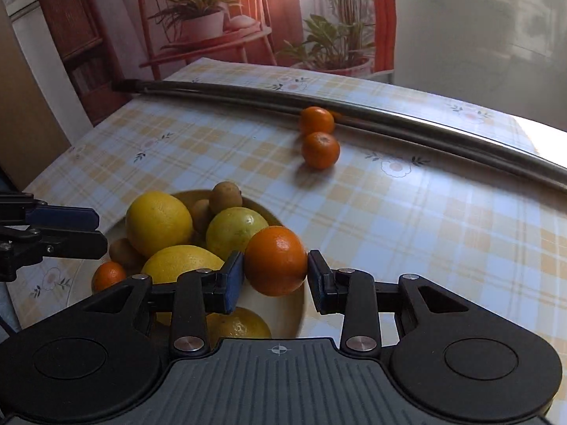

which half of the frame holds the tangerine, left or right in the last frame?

left

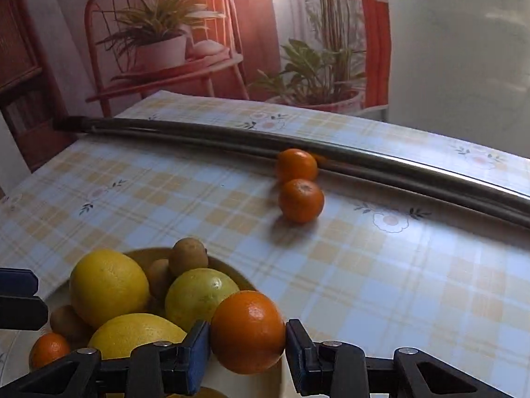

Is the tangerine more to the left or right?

left

